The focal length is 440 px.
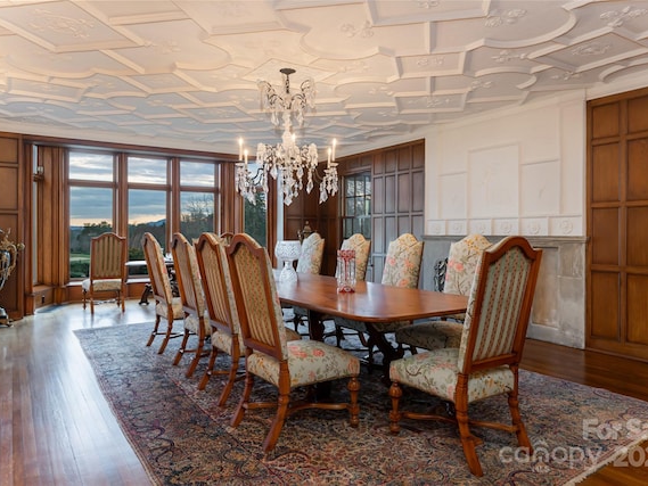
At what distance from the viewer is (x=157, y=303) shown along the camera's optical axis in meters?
4.40

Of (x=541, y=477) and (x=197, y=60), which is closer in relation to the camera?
(x=541, y=477)

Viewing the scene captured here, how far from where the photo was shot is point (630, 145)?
13.7 feet

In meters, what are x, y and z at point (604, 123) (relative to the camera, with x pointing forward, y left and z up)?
(4.37, -2.80, 1.19)

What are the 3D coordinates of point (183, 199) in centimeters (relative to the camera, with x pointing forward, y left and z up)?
(822, 256, 79)

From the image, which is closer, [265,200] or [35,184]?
[35,184]

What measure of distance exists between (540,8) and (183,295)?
3403 millimetres

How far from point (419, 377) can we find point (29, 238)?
674 cm

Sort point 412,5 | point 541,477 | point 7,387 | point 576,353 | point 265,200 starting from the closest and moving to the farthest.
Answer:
point 541,477 < point 412,5 < point 7,387 < point 576,353 < point 265,200

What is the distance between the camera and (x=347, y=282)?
3.33m

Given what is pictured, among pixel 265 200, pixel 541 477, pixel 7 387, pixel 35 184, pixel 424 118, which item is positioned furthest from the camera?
pixel 265 200

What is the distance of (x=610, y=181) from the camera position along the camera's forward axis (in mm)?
4315

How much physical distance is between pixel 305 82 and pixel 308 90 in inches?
3.6

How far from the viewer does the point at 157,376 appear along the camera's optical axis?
358 centimetres

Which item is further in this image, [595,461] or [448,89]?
[448,89]

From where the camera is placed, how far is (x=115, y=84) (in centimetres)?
448

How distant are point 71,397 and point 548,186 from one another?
484cm

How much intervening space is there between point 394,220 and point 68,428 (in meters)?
5.32

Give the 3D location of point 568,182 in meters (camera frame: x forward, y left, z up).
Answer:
(4.63, -2.58, 0.64)

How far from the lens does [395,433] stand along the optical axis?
249 centimetres

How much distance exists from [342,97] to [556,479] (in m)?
3.99

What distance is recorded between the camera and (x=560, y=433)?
8.14 ft

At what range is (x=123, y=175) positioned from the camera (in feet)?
25.0
